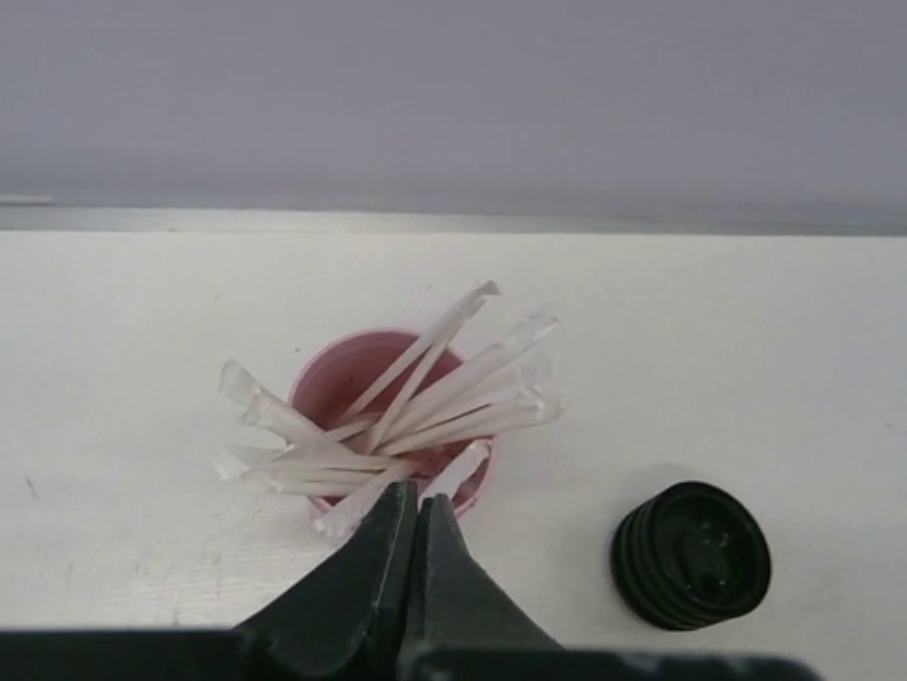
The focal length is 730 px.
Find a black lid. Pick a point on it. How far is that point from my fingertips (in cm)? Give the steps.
Where the fingertips would meet: at (418, 506), depth ≈ 14.9 cm
Black lid: at (692, 566), depth ≈ 47.0 cm
Ahead = object depth - fingertip depth = 47.0 - 14.9 = 32.1 cm
Right of the fingertips ≈ 16.6 cm
Down from the fingertips ≈ 7.6 cm
Total distance = √(ahead² + right² + down²) = √(32.1² + 16.6² + 7.6²) = 36.9 cm
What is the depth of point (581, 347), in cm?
55.7
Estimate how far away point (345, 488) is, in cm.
35.4
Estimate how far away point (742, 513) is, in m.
0.48
